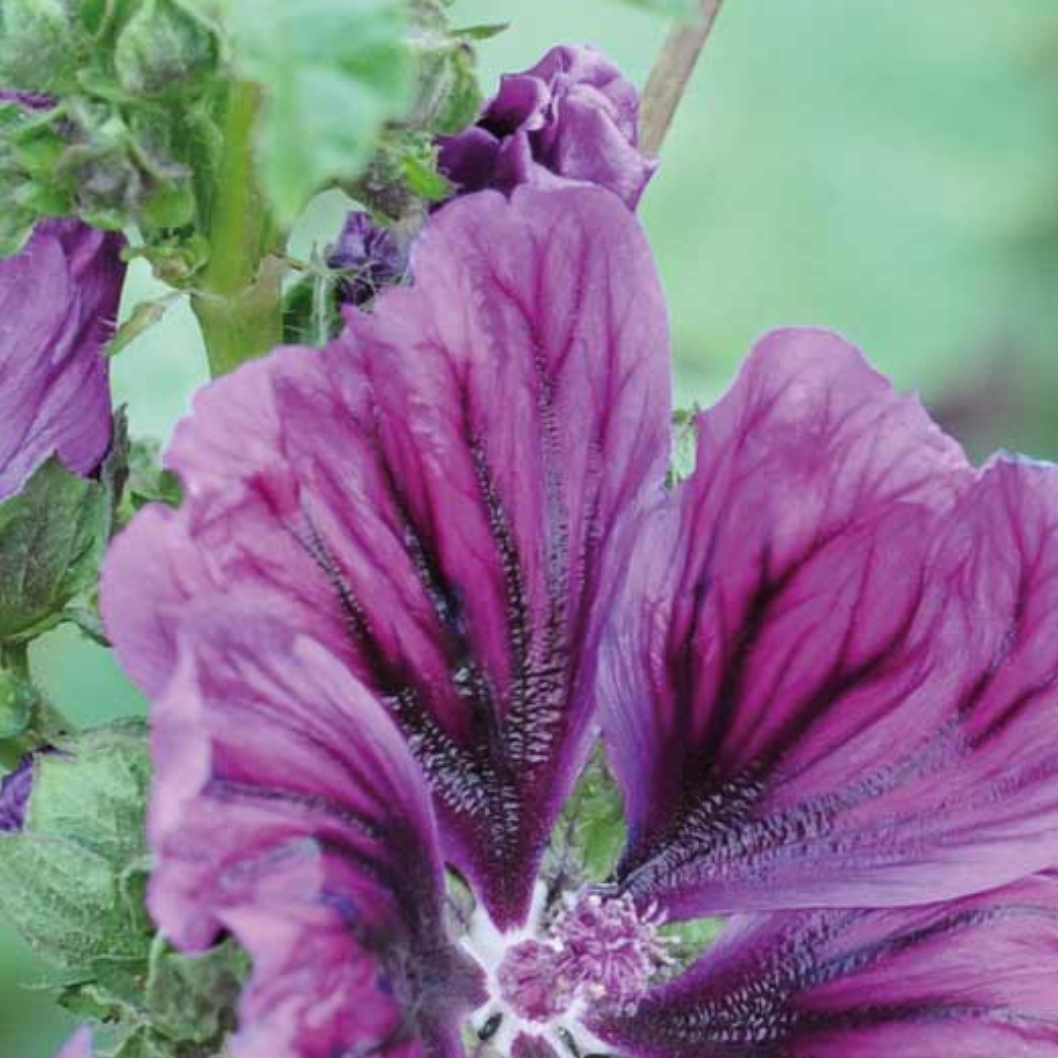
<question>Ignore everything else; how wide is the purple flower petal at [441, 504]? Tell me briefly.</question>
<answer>The purple flower petal at [441, 504] is roughly 2.1cm across.</answer>
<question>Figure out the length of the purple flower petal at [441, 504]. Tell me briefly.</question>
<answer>The real-world length of the purple flower petal at [441, 504] comes to approximately 3.0cm.</answer>
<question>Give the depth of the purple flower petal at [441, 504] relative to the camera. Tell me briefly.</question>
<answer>Seen from the camera, the purple flower petal at [441, 504] lies at a depth of 20.1cm.</answer>
